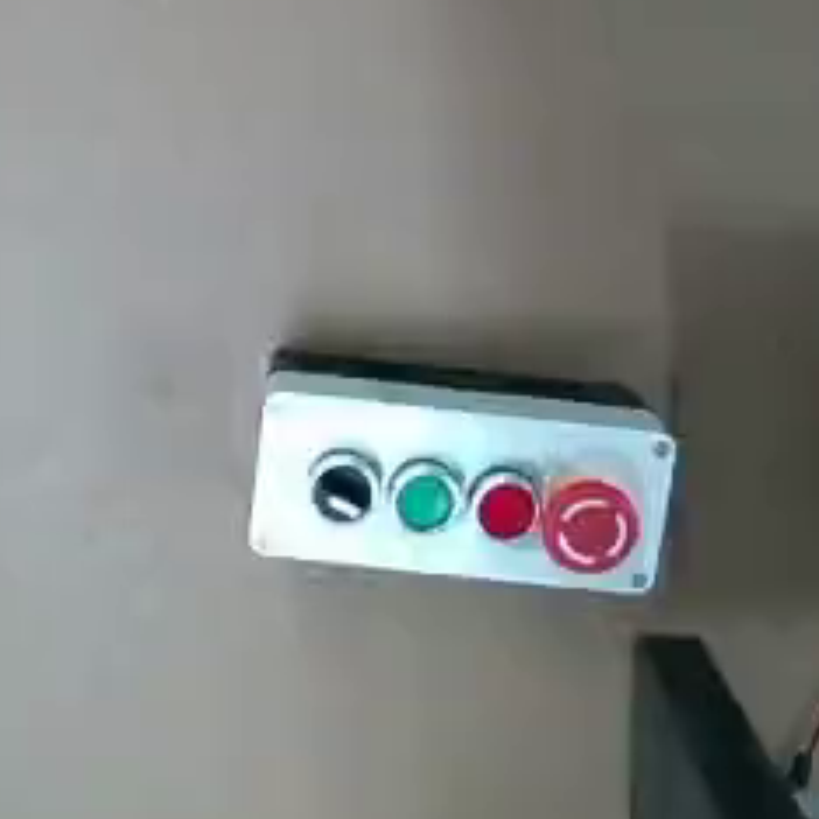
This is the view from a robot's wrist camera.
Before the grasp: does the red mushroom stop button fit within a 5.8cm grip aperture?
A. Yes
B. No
A
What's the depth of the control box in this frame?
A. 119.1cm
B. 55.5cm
B
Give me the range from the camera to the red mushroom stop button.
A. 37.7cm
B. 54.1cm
B
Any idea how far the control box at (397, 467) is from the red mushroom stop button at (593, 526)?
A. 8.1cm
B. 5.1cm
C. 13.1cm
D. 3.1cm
A
